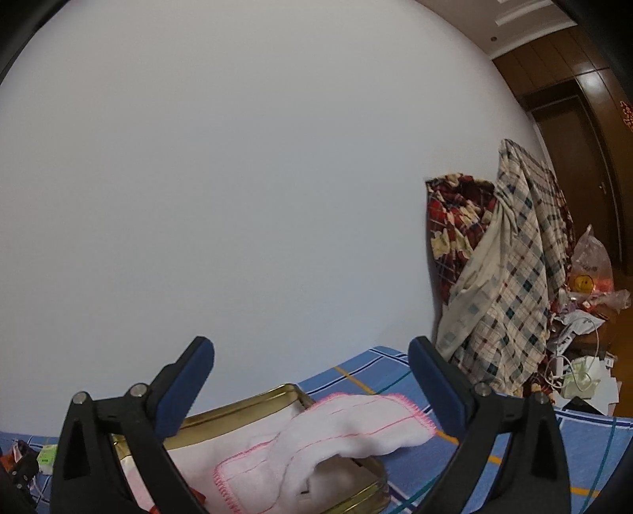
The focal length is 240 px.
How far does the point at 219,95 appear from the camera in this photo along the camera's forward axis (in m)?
0.296

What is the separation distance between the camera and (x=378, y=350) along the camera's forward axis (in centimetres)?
39.9

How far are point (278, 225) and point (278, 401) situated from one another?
24.1cm

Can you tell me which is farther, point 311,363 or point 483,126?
point 483,126

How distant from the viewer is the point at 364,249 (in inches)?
16.23

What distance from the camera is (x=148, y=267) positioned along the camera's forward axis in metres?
0.272

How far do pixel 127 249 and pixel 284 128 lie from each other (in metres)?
0.301

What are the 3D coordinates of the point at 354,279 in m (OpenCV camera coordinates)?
(0.072, 0.017, 0.403)

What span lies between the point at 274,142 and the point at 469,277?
1.407ft

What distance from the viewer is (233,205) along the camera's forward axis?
320mm

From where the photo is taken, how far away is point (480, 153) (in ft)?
2.087

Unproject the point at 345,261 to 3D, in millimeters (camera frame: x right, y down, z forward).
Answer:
(56, -13, 396)

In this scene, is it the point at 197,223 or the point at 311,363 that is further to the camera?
the point at 311,363

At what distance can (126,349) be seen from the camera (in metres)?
0.254

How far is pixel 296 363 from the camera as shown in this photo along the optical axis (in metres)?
0.357

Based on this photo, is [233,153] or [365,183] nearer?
[233,153]

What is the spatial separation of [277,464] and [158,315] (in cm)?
24.5

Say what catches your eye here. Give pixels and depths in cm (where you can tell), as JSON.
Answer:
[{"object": "brown wooden door", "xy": [573, 138]}, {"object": "white cloth", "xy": [348, 431], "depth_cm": 14.9}, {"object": "plaid cloth", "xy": [510, 276], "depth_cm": 39.1}]
